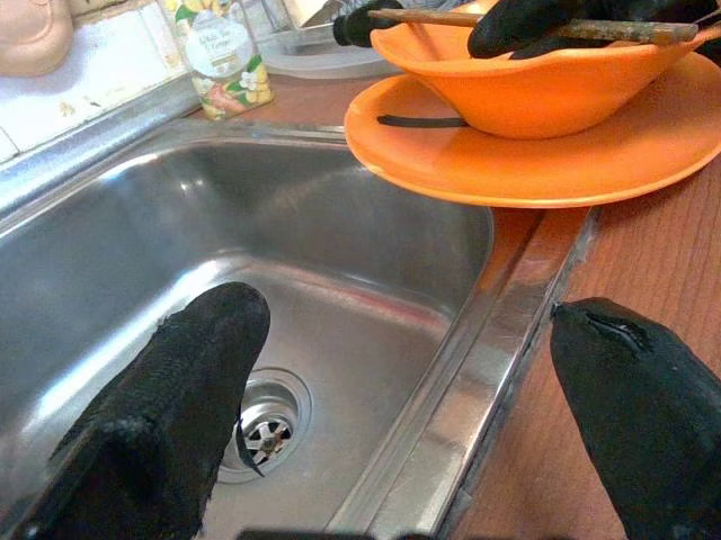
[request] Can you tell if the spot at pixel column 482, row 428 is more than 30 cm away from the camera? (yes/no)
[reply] no
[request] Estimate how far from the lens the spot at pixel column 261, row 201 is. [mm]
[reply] 437 mm from the camera.
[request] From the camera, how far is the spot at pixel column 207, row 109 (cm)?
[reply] The spot at pixel column 207, row 109 sits about 46.7 cm away.
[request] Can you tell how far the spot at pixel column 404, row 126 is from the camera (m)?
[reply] 0.307 m.
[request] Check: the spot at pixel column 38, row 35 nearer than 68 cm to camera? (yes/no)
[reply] yes
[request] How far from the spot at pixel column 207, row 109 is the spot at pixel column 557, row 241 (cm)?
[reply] Straight line: 39.3 cm.
